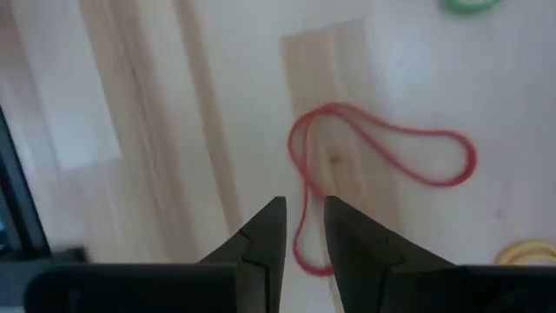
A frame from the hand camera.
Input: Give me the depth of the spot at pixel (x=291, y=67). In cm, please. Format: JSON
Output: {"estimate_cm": 13.0}
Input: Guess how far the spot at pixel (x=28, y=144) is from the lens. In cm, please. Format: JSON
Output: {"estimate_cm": 14.4}
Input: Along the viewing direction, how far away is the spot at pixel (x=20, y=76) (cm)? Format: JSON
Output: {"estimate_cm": 13.8}
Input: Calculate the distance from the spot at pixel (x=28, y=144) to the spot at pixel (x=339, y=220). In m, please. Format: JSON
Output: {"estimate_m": 0.160}
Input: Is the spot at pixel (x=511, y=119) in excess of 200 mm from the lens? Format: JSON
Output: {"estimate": false}
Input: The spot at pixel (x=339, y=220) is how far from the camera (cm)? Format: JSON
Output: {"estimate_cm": 8.6}
